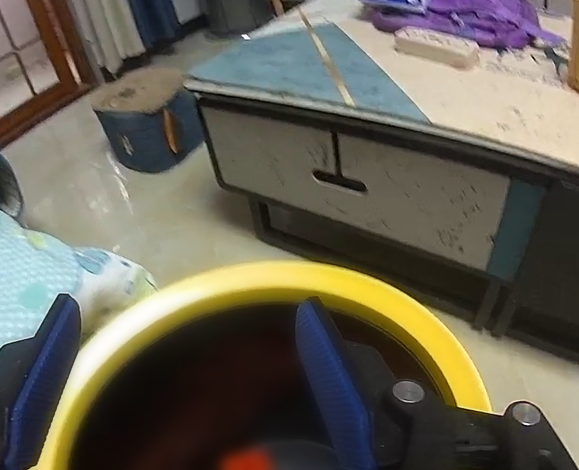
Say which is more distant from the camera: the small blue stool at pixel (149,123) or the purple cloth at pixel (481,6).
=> The small blue stool.
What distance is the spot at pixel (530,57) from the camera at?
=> 68.5 cm.
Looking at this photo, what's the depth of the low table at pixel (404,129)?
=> 59.5 cm.
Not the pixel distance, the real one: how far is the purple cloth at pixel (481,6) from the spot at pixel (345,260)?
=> 62.4 cm.
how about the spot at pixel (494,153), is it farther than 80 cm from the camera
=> No.
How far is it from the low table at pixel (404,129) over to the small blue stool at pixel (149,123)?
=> 84.9 cm.
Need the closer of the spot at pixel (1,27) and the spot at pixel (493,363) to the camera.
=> The spot at pixel (493,363).
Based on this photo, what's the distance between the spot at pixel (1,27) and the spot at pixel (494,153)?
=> 210.7 cm.
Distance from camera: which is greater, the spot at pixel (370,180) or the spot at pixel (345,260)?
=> The spot at pixel (345,260).
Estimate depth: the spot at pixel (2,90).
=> 168.3 cm.
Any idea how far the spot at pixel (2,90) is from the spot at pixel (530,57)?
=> 214.6 cm.
